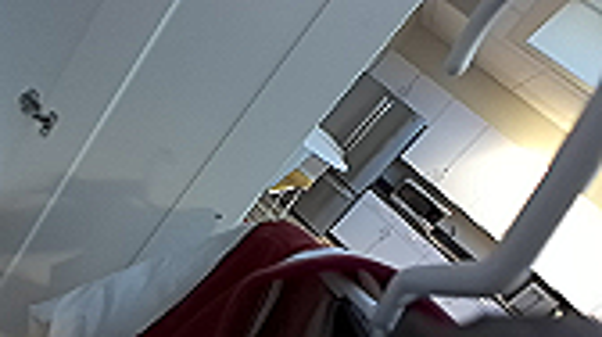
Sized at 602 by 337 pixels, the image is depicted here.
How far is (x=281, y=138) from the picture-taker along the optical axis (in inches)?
21.31

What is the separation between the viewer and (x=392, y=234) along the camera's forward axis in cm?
403.4

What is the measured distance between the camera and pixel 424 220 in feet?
12.933

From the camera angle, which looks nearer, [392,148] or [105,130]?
[105,130]

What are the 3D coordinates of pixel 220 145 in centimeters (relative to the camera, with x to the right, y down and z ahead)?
(-13.1, -5.5, 55.1)

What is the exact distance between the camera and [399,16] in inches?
18.39

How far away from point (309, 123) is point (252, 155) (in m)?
0.113

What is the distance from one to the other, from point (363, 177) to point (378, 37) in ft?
11.644

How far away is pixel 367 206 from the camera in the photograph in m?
4.122

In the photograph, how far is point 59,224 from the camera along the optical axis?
615 millimetres

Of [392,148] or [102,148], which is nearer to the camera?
[102,148]

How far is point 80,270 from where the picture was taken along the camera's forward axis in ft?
2.095

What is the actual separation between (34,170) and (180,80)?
1.108 feet

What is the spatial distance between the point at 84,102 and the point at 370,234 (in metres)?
3.891

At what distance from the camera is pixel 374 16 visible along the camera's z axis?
1.538ft

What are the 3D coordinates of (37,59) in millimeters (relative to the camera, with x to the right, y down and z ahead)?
(-423, -193, 520)

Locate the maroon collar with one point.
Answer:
(266, 270)
